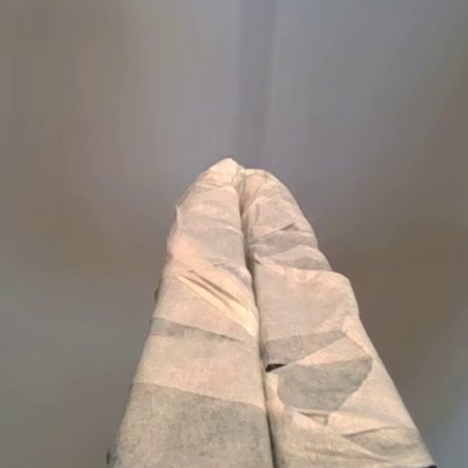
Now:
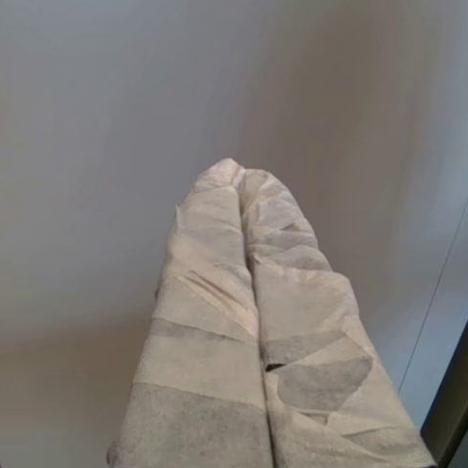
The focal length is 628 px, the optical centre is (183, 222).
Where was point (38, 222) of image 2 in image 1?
[379, 133]
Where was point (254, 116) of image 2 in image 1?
out of view
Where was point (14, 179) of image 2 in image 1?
[376, 93]
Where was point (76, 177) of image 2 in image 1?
[423, 100]
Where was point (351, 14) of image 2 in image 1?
out of view
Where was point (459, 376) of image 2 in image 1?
out of view
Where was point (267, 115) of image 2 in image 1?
out of view
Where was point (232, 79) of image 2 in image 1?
out of view
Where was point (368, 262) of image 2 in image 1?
out of view
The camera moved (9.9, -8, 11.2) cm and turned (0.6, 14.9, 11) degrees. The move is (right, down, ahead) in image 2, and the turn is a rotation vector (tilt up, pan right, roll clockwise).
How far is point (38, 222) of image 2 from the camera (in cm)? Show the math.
In image 1: (379, 133)
Lens distortion: small
Corrected for the turn = (379, 133) rotated by (-0.6, -14.9, -11) degrees = (192, 124)
Disparity in x = 192 - 38 = 154 px
Pixels from centre = 192 - 183 = 9 px
Depth = (focal length * move right - pixels from centre * move ahead) / disparity = (628 * 9.9 - 9 * 11.2) / 154 = (6217.2 - 100.8) / 154 = 6116.4 / 154 = 39.7 cm
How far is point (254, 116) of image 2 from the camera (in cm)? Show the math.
In image 1: out of view, so can't triangulate
Depth: about 40.6 cm
